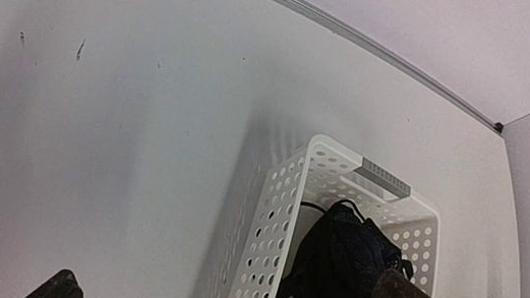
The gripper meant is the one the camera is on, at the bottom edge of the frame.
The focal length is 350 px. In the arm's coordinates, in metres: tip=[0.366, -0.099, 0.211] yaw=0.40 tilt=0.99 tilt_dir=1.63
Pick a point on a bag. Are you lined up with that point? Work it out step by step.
Bag: pixel (345, 253)
Going straight down, the gripper lands at: (117, 278)
Gap right in the picture ≈ 0.168 m
Gap up in the picture ≈ 0.022 m
Picture right, in the arm's axes = (cos(yaw), sin(yaw)) = (cos(0.40), sin(0.40)) = (0.921, 0.389)
Picture up, in the arm's axes = (-sin(yaw), cos(yaw)) = (-0.389, 0.921)
Move = gap right × picture right + gap up × picture up = 0.168 × (0.921, 0.389) + 0.022 × (-0.389, 0.921) = (0.146, 0.086) m
New position = tip + move = (0.366, -0.099) + (0.146, 0.086) = (0.512, -0.013) m
Length of the move = √(0.146² + 0.086²) = 0.169 m
Lined up (within 0.02 m)? 0.169 ≥ 0.02, so no
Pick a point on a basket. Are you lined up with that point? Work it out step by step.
Basket: pixel (325, 173)
Going straight down, the gripper lands at: (117, 278)
Gap right in the picture ≈ 0.181 m
Gap up in the picture ≈ 0.105 m
Picture right, in the arm's axes = (cos(yaw), sin(yaw)) = (cos(0.40), sin(0.40)) = (0.921, 0.389)
Picture up, in the arm's axes = (-sin(yaw), cos(yaw)) = (-0.389, 0.921)
Move = gap right × picture right + gap up × picture up = 0.181 × (0.921, 0.389) + 0.105 × (-0.389, 0.921) = (0.126, 0.167) m
New position = tip + move = (0.366, -0.099) + (0.126, 0.167) = (0.492, 0.068) m
Length of the move = √(0.126² + 0.167²) = 0.209 m
Lined up (within 0.02 m)? 0.209 ≥ 0.02, so no
